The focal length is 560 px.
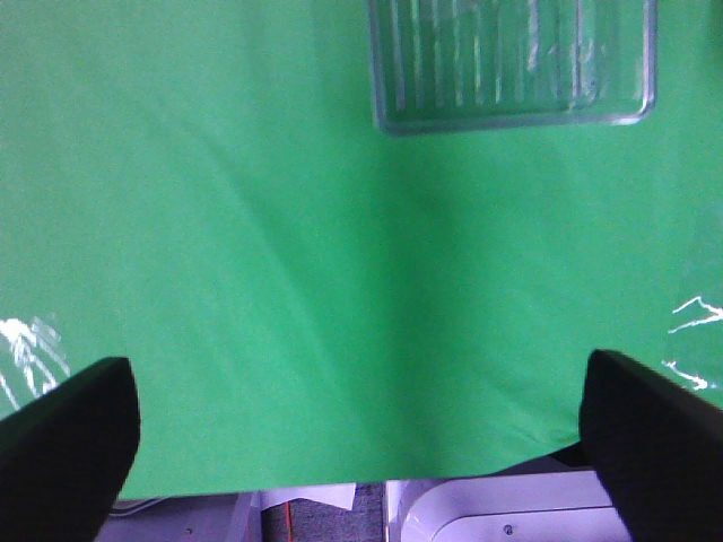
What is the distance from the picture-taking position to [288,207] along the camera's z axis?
0.322 meters

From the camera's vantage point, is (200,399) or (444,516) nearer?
(200,399)

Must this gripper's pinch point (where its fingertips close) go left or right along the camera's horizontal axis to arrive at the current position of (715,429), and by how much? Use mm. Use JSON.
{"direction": "right", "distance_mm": 54}

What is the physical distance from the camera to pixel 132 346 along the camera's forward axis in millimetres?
331

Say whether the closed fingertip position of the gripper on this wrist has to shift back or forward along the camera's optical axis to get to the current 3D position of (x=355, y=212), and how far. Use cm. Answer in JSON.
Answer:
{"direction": "forward", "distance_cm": 20.4}

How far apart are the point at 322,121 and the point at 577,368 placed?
0.705 feet

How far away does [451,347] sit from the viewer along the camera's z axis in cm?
33.9

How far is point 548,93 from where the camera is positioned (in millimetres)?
317

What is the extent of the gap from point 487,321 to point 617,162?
0.119m

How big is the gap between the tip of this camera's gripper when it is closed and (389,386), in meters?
0.228

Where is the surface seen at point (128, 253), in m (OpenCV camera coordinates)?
(-0.133, 0.004, 0.323)

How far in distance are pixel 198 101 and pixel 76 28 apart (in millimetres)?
73

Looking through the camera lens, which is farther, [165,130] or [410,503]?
[410,503]

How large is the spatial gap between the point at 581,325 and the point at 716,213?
0.336 feet

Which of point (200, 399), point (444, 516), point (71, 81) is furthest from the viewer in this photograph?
point (444, 516)

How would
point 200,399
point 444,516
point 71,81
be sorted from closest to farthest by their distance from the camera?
1. point 71,81
2. point 200,399
3. point 444,516

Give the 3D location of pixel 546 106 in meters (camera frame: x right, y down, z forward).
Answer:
(0.106, -0.079, 0.318)

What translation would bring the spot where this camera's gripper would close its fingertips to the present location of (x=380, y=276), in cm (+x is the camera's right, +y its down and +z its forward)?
(1.2, -1.4, 21.0)

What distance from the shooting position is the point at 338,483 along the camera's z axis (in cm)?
35.0

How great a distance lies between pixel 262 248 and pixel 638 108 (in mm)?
230

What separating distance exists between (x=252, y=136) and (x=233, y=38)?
52 mm

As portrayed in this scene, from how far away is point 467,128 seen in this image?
31.9 centimetres

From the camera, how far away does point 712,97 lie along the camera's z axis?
321mm

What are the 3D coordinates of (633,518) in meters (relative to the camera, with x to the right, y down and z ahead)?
(0.050, 0.050, 0.103)

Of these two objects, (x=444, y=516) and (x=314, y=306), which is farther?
(x=444, y=516)

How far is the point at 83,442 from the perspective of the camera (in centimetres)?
9.8

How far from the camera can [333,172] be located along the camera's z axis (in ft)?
1.051
